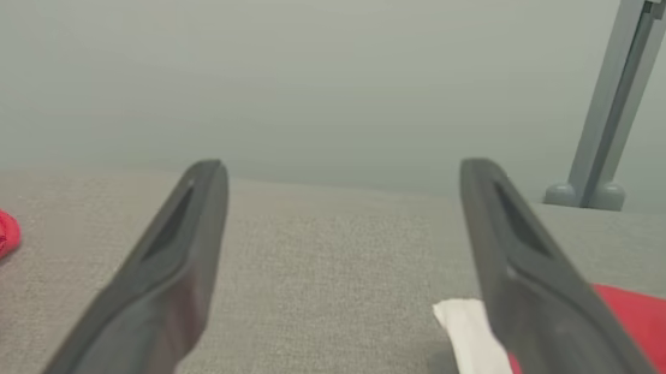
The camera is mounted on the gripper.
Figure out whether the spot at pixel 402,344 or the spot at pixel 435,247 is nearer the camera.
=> Pretty sure it's the spot at pixel 402,344.
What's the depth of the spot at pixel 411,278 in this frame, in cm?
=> 38.0 cm from the camera.
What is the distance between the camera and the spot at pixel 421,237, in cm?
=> Roughly 42.7 cm from the viewpoint.
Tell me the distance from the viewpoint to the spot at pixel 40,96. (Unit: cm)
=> Around 74.8 cm.
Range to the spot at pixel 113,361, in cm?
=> Roughly 6.9 cm from the viewpoint.
